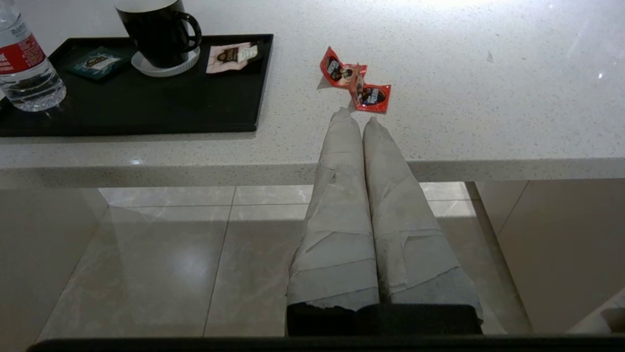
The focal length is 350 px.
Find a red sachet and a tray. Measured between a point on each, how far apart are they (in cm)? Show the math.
Red sachet: at (369, 94), depth ≈ 49.0 cm
Tray: at (131, 104), depth ≈ 48.1 cm
Difference across the image ≈ 32.6 cm
Depth difference = 49.0 - 48.1 = 0.9 cm
Distance = √(difference across the image² + depth difference²) = √(32.6² + 0.9²) = 32.6 cm
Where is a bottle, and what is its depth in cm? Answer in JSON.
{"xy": [17, 64], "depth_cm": 43.8}
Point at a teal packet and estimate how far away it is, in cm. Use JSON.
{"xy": [100, 63], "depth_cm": 55.2}
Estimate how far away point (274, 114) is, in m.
0.467
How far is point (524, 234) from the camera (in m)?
1.145
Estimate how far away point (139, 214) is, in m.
1.466
